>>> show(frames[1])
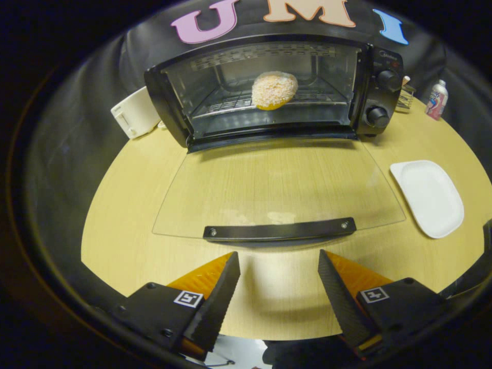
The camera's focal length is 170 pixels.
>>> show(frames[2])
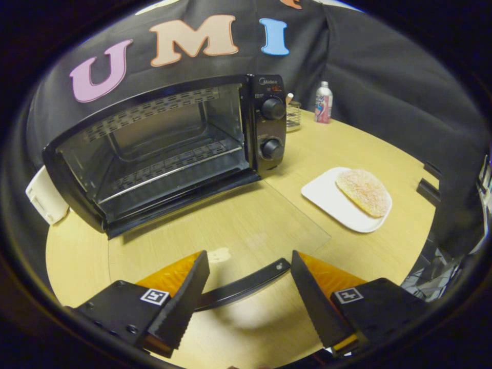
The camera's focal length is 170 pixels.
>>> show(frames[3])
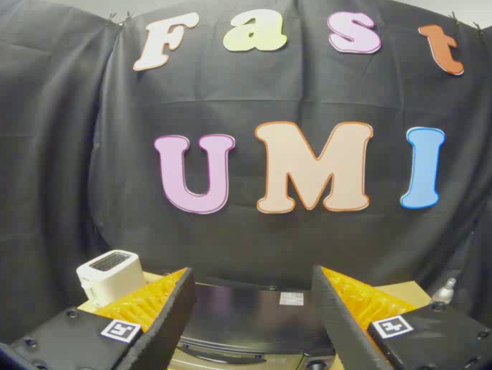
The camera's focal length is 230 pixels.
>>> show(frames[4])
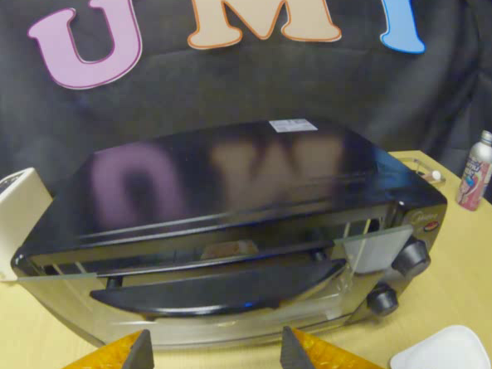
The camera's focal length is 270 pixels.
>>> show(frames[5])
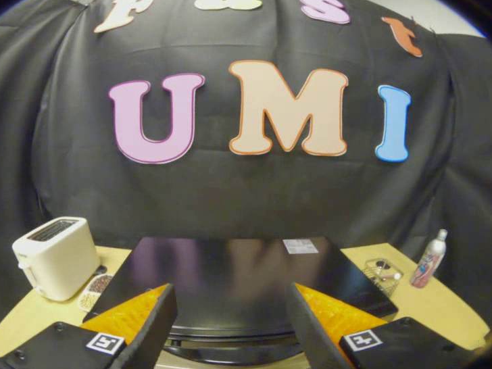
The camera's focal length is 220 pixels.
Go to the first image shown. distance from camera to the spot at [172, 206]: 23.5 cm
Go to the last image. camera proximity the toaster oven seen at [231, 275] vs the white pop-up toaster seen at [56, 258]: the toaster oven
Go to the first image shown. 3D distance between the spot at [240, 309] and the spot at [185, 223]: 13.8 cm
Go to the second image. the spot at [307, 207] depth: 23.8 cm
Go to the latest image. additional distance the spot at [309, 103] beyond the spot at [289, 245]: 24.6 cm
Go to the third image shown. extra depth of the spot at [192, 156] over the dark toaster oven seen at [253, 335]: 43.6 cm
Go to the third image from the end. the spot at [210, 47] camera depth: 70.4 cm
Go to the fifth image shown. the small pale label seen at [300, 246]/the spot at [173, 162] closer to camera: the small pale label seen at [300, 246]
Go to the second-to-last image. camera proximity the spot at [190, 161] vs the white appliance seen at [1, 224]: the spot at [190, 161]
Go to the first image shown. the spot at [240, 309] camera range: 12.3 cm
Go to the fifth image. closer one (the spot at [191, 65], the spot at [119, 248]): the spot at [191, 65]
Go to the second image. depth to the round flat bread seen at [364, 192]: 22.6 cm
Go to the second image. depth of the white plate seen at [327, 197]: 24.3 cm
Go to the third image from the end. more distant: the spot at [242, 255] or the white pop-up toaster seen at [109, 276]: the spot at [242, 255]
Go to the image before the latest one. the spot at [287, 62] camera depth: 55.5 cm
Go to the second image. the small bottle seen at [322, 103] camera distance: 49.8 cm
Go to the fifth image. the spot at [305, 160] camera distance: 61.9 cm
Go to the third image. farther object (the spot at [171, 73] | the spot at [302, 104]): the spot at [171, 73]
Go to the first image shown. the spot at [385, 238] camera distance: 12.7 cm
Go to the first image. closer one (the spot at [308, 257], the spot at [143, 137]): the spot at [308, 257]
